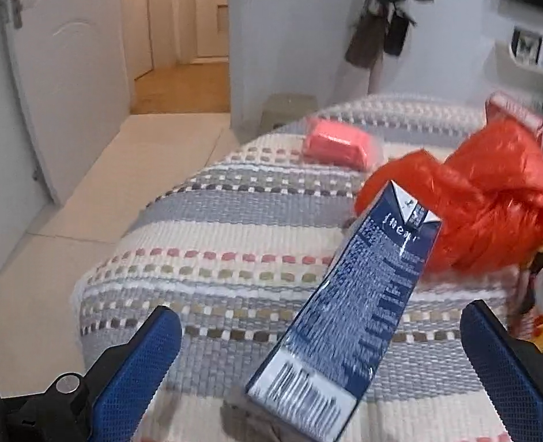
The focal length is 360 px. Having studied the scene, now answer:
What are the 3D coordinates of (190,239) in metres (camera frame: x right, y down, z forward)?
(-0.058, 0.013, 0.248)

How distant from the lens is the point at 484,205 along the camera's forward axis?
0.613 ft

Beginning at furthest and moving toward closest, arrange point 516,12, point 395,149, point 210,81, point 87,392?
point 210,81
point 516,12
point 395,149
point 87,392

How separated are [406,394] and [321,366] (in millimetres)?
77

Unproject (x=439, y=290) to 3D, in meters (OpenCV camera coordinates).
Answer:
(0.108, 0.046, 0.209)

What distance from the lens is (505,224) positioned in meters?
0.180

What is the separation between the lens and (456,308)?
0.198 meters

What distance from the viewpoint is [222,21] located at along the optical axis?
112.09 inches

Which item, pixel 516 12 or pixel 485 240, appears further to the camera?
pixel 516 12

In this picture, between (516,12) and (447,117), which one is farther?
(516,12)

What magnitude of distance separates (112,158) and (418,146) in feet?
5.825

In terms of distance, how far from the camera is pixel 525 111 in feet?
0.728

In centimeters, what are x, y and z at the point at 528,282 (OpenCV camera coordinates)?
(15.8, 4.0, 17.7)

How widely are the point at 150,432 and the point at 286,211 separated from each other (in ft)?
0.587

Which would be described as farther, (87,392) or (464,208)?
(464,208)

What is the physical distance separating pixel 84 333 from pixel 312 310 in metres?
0.169

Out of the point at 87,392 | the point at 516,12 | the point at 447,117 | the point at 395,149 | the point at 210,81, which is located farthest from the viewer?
the point at 210,81

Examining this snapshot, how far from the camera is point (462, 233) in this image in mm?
189

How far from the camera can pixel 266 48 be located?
1641 millimetres

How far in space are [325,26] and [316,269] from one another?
1.634m

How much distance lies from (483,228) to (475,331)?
119 mm

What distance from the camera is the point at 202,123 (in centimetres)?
202.4

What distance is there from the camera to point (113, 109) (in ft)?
6.361
